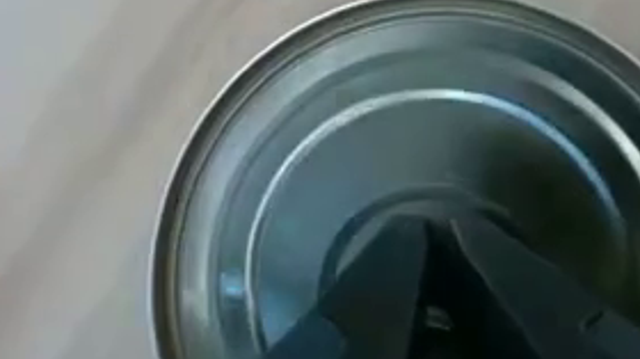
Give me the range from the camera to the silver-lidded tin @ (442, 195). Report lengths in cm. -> 12.1
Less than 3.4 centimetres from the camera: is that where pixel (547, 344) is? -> No.
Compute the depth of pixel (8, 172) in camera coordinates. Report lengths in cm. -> 16.6
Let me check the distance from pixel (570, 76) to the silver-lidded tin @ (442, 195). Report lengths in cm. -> 2.8
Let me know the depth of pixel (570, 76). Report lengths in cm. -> 11.5
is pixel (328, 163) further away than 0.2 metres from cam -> No.
